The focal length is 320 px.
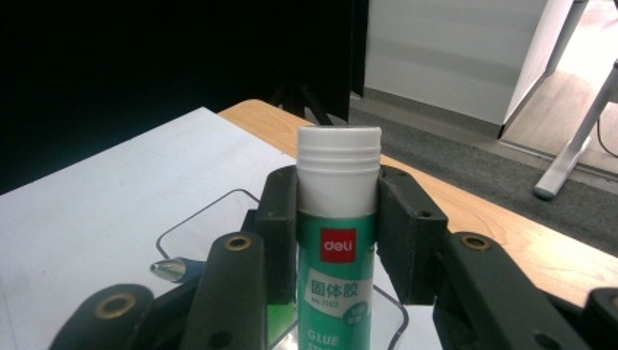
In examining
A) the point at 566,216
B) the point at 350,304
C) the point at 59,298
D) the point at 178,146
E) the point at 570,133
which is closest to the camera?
the point at 350,304

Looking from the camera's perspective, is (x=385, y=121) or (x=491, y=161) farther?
(x=385, y=121)

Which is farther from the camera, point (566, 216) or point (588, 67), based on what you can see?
point (588, 67)

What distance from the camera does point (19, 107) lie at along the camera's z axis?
63.6cm

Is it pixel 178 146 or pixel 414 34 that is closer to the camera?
pixel 178 146

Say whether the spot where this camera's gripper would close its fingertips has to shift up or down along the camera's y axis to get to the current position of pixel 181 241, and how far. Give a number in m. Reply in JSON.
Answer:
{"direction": "down", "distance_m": 0.055}

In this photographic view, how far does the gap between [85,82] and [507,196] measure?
1.375m

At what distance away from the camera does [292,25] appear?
119.5 centimetres

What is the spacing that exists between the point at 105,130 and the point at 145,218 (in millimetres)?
578

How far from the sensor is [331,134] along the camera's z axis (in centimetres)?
9.3

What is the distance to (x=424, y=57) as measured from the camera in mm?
1548

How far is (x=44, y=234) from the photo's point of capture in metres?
0.327

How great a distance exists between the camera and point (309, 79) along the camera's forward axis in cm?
133.0

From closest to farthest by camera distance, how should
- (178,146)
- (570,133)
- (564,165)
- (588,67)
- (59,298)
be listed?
(59,298)
(178,146)
(564,165)
(570,133)
(588,67)

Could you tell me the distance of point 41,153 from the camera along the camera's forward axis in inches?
27.10

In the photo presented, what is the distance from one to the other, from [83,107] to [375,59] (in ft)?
4.707

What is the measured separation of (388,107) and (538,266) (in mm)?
1570

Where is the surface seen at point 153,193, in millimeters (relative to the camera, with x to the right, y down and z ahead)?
(-179, 20, 367)

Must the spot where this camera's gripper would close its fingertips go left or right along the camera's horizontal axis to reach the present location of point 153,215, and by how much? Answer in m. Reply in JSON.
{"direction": "left", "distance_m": 0.174}

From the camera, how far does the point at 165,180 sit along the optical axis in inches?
15.14

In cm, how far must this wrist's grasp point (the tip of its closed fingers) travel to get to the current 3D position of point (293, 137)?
36.7

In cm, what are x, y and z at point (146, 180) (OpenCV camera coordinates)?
(-19.8, 0.5, 38.7)

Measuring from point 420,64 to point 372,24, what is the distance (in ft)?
1.107

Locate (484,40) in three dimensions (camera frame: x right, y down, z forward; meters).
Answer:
(0.752, -0.575, 1.332)

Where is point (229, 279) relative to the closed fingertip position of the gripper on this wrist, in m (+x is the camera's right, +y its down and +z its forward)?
(-0.024, 0.011, -0.053)

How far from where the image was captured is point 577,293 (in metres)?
0.257

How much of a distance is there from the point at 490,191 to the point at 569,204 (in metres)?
0.258
